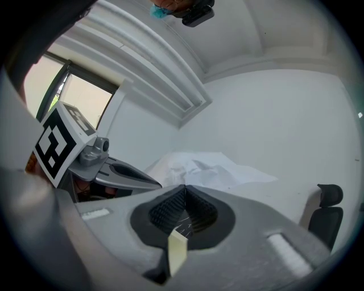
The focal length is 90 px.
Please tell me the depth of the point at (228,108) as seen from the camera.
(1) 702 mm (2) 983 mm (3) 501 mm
(2)
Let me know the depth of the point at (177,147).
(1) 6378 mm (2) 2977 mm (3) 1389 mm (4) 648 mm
(3)
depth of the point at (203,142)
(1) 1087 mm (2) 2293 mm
(1)
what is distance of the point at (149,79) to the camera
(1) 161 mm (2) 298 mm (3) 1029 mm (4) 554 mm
(3)
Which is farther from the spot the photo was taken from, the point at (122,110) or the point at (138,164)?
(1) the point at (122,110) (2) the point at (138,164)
(2)
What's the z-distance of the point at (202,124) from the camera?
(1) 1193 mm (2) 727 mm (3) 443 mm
(1)
